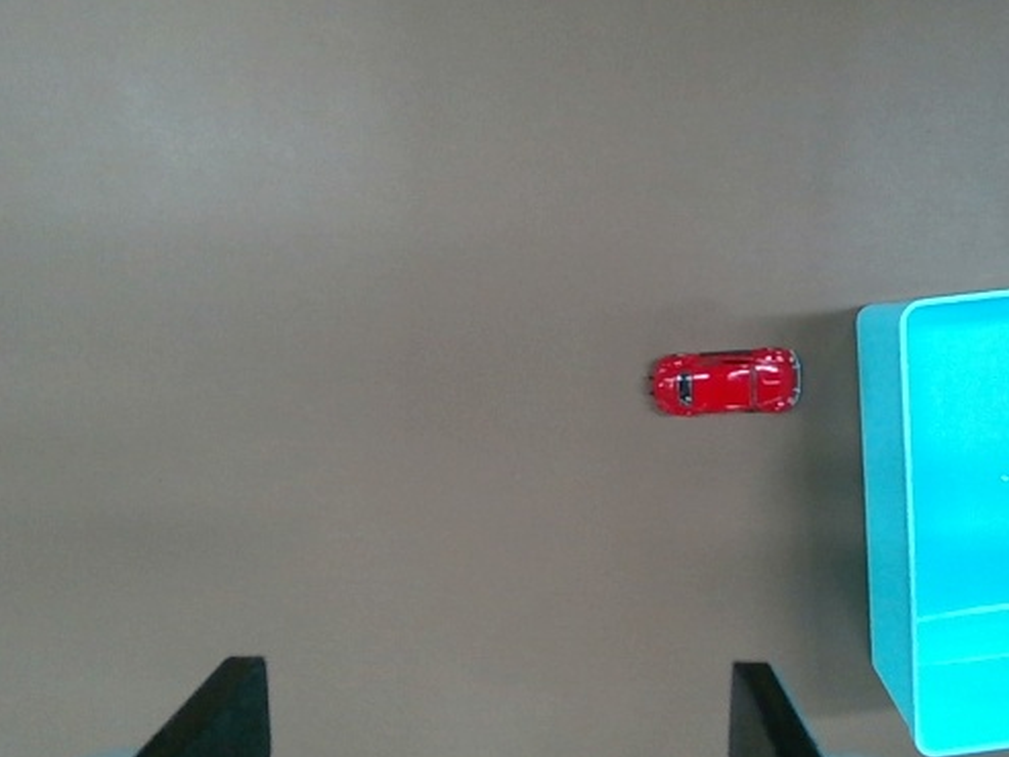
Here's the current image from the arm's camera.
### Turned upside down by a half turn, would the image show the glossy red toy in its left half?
yes

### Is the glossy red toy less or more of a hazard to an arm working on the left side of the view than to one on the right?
less

